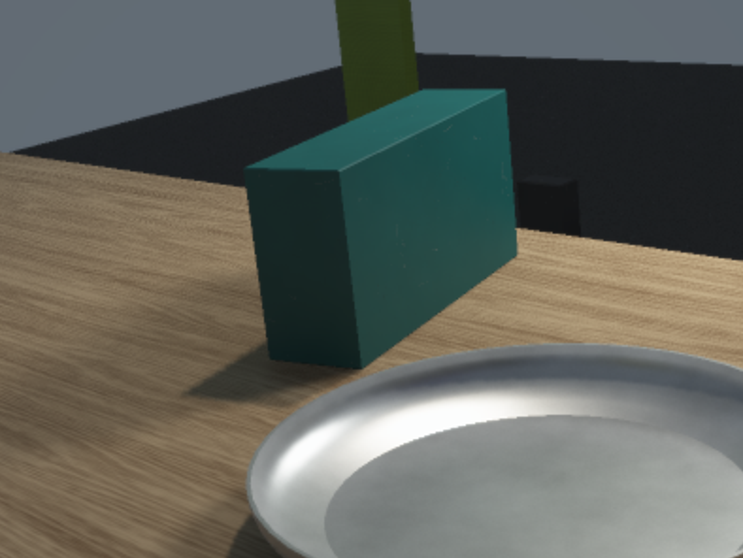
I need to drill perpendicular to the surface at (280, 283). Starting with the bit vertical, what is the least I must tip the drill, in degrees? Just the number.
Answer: 90
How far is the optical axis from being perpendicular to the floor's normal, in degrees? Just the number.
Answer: 17
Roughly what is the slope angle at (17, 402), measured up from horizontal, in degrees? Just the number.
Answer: 0
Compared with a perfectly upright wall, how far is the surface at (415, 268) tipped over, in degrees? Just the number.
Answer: 0
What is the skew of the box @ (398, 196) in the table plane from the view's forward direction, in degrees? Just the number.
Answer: 31
